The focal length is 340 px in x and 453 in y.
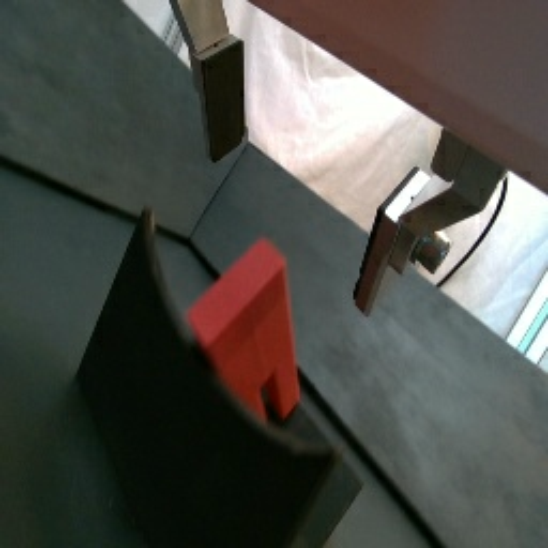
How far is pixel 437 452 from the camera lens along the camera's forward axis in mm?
303

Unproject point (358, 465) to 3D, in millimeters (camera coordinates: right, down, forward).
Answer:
(81, 126, 296)

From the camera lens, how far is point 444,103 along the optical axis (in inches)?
2.67

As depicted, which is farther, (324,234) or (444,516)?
(324,234)

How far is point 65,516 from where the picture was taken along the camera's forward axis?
4.66 inches

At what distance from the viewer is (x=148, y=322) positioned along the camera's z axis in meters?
0.146

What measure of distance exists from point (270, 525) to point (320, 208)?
42.5cm

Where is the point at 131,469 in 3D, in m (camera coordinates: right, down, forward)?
(-0.057, 0.061, 0.139)

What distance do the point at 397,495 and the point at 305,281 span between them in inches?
7.91

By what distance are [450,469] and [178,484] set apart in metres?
0.268

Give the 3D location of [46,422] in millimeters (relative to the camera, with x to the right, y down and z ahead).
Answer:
(-94, 46, 140)

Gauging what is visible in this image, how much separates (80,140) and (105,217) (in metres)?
0.063

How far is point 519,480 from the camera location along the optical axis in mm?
290

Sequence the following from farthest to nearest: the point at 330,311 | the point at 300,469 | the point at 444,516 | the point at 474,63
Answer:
the point at 330,311 > the point at 444,516 > the point at 300,469 > the point at 474,63

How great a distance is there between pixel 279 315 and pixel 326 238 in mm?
331

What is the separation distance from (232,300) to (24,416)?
0.094 meters

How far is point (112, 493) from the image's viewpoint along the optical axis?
136 mm

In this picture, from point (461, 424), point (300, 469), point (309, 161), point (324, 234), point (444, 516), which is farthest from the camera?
point (309, 161)

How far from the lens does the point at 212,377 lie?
0.124 meters

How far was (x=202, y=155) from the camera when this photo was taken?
19.82 inches

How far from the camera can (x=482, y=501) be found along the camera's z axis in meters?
0.280

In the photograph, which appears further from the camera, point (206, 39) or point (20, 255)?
point (20, 255)

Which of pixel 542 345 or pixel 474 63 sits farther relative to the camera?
pixel 542 345
